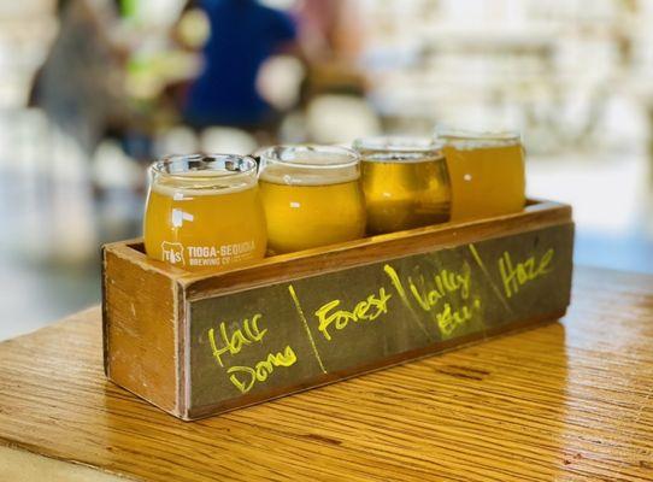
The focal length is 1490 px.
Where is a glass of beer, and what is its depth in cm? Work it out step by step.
Location: (205, 212)
Edges: (148, 194), (265, 234)
Span in the image = √((265 - 148)² + (234 - 194)²) = 124 px
True span ≈ 6.8 cm
Distance from the camera = focal length × true span / span in the image = 1490 × 6.8 / 124 = 81.7 cm
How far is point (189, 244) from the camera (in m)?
0.810
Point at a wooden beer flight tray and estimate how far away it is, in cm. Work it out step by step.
Location: (327, 309)
Edges: (106, 352), (569, 262)
Span in the image = √((569 - 106)² + (352 - 262)²) = 472 px
True span ≈ 26.8 cm
Distance from the camera = focal length × true span / span in the image = 1490 × 26.8 / 472 = 84.6 cm
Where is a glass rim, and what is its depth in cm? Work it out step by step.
Location: (205, 165)
Edges: (149, 166), (256, 165)
Span in the image = √((256 - 149)² + (166 - 165)²) = 107 px
True span ≈ 6.0 cm
Distance from the camera = focal length × true span / span in the image = 1490 × 6.0 / 107 = 83.6 cm
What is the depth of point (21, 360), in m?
0.894
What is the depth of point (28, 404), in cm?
82.8
